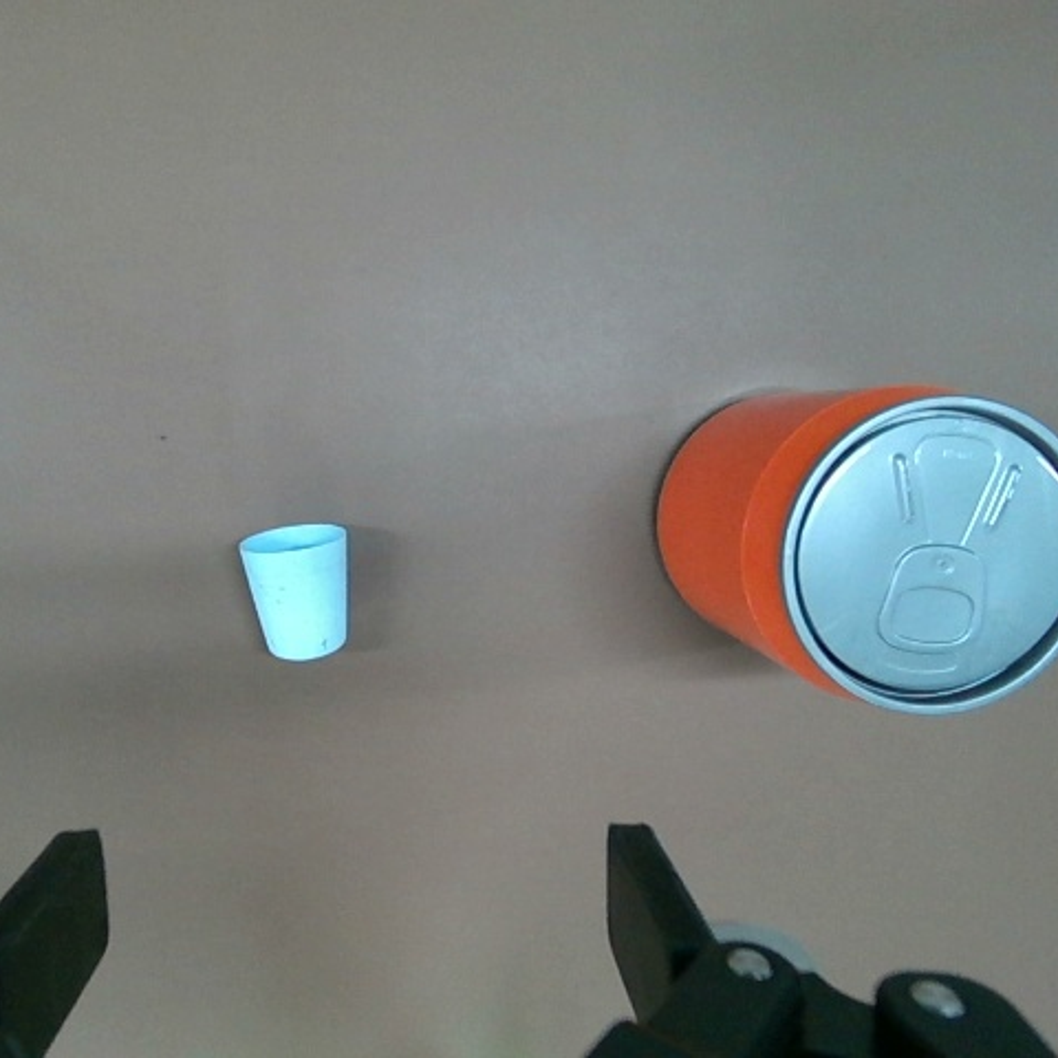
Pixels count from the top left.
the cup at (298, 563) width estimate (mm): 66
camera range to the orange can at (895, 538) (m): 0.43
